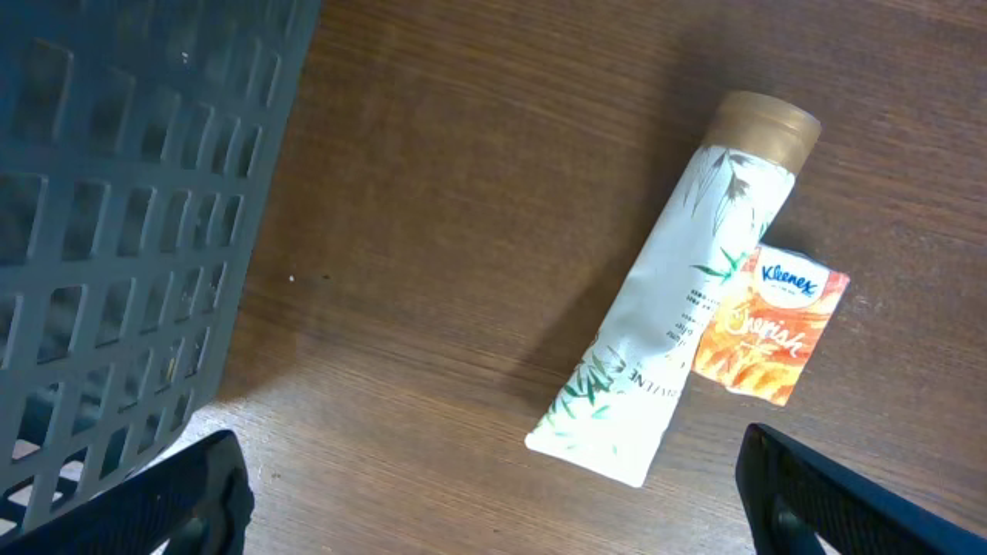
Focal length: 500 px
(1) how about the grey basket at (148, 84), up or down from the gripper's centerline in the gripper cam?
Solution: up
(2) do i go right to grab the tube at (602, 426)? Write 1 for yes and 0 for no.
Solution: 1
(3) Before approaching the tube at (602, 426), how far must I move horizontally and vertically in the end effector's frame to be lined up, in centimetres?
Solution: 5.7 centimeters right; 11.4 centimeters down
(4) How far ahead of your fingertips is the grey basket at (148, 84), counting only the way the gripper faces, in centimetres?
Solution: 11.5 centimeters
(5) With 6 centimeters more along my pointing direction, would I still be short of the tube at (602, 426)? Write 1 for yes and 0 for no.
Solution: 1
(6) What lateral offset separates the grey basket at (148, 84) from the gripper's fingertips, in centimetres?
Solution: 12.0 centimeters left
